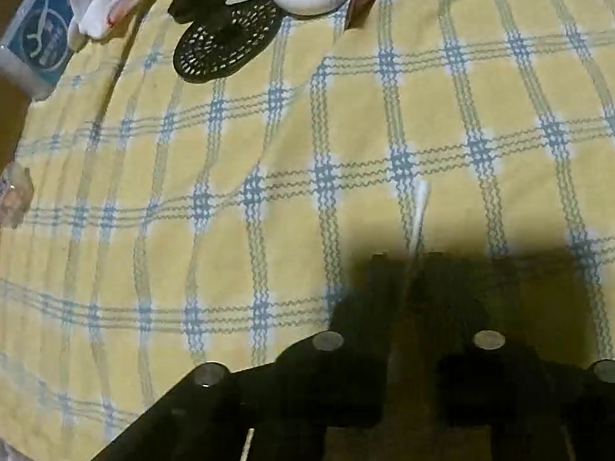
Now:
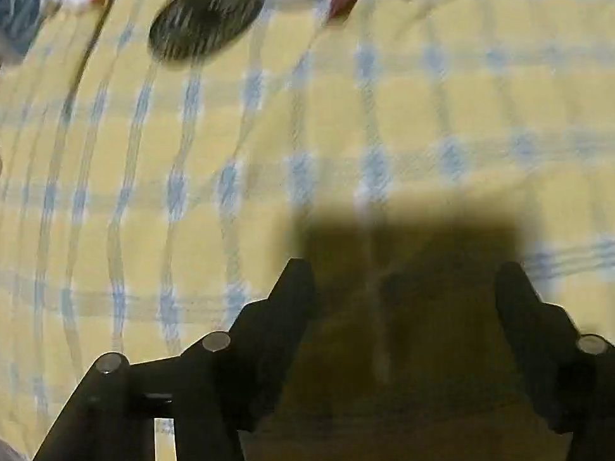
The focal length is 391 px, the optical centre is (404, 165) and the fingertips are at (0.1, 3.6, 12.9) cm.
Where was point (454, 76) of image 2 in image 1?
[475, 68]
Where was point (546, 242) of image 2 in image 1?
[586, 230]
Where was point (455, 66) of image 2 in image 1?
[475, 58]
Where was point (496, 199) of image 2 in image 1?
[529, 188]
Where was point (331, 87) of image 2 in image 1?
[351, 90]
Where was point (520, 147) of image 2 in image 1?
[550, 134]
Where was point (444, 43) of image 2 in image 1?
[463, 37]
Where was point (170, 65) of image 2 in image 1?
[194, 82]
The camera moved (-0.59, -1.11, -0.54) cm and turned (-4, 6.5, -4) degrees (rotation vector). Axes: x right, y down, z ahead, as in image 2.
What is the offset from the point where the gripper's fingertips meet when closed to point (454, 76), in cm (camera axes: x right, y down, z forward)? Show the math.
Same point in image 1: (475, 68)
Lens distortion: small
Without the rotation = (475, 68) rotated by (4, -6.5, 4) degrees = (438, 44)
Parallax in y = 44 − 76 = -32 px
Pixels from centre = 44 − 165 = -121 px
Depth = (focal length × move down − pixels from centre × move ahead) ÷ parallax = (391 × (-1.11) − (-121) × (-0.54)) ÷ (-32) = (-434.01 − 65.34) ÷ (-32) = -499.35 ÷ (-32) = 15.6 cm
Right of the camera = (x − centre x) × depth ÷ focal length = (454 − 404) × 15.6 ÷ 391 = 2.0 cm
Down from the camera = (y − centre y) × depth ÷ focal length = (76 − 165) × 15.6 ÷ 391 = -3.6 cm
From the fingertips = (right, down, depth) − fingertips = (2.0, -3.6, 15.6) − (0.1, 3.6, 12.9) = (1.9, -7.2, 2.7) cm
Would the fingertips close on that exact spot? no
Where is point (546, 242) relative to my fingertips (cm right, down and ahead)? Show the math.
Same point in image 1: (586, 230)
Lens distortion: significant, but it mostly cancels in the depth
Without the rotation = (586, 230) rotated by (4, -6.5, 4) degrees = (529, 210)
Parallax in y = 210 − 242 = -32 px
Pixels from centre = 210 − 165 = 45 px
Depth = (focal length × move down − pixels from centre × move ahead) ÷ parallax = (391 × (-1.11) − 45 × (-0.54)) ÷ (-32) = (-434.01 − (-24.3)) ÷ (-32) = -409.71 ÷ (-32) = 12.8 cm
Right of the camera ≈ 5.0 cm
Down from the camera ≈ 2.7 cm
From the fingertips = (right, down, depth) − fingertips = (5.0, 2.7, 12.8) − (0.1, 3.6, 12.9) = (4.9, -0.9, -0.1) cm
Would the fingertips close on that exact spot? maybe
